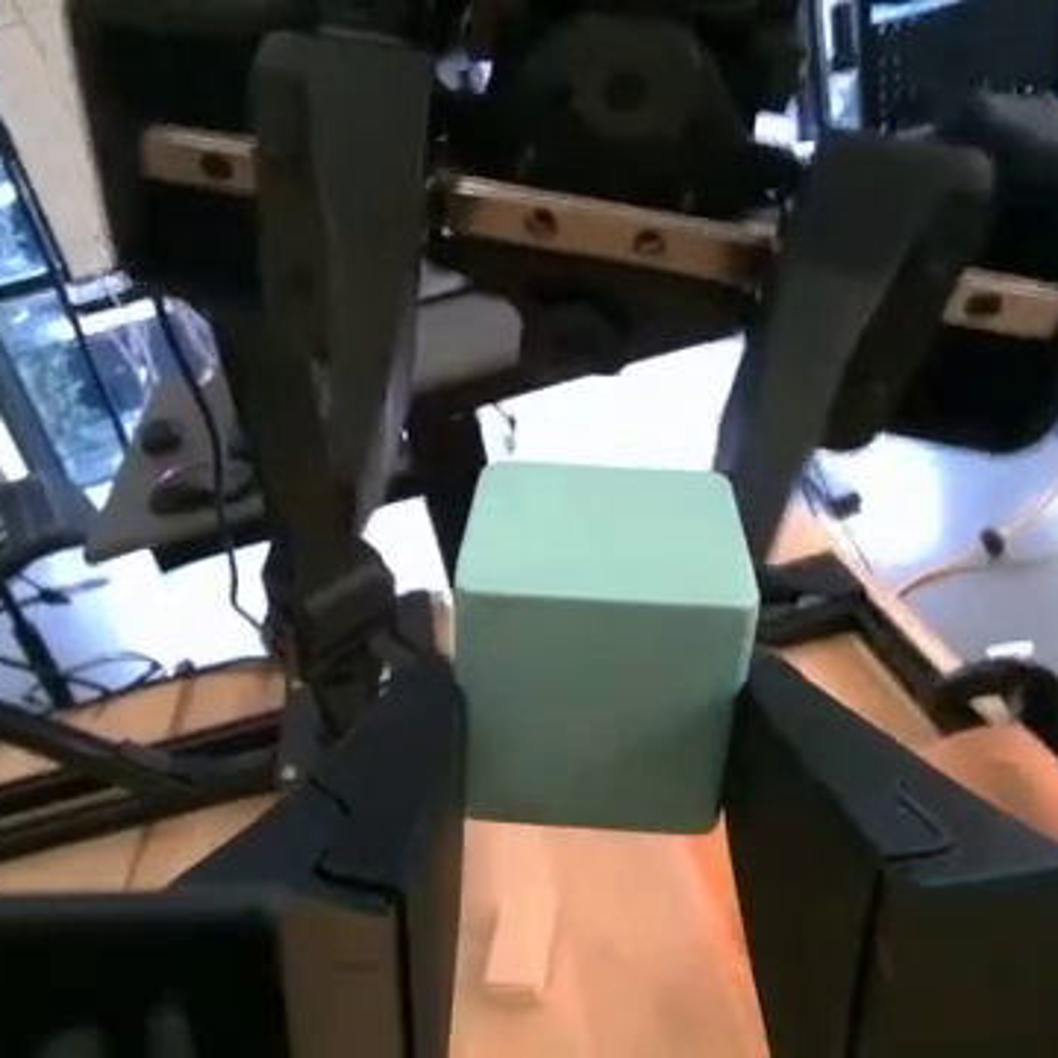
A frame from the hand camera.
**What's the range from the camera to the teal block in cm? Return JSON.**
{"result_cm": 9.0}

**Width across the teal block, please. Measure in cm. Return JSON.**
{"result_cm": 2.8}

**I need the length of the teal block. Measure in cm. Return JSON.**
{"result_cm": 4.0}

